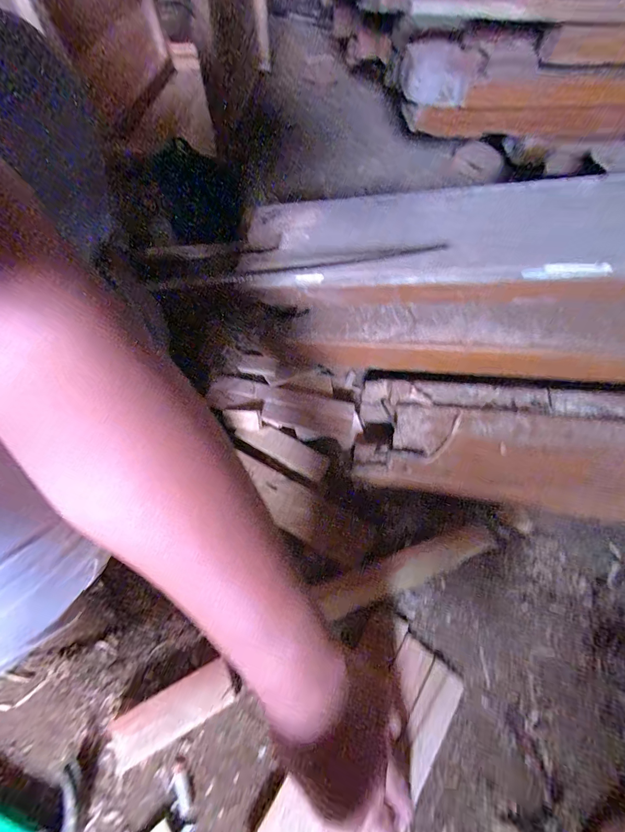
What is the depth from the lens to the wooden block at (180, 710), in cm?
31.1
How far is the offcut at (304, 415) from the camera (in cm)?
45.3
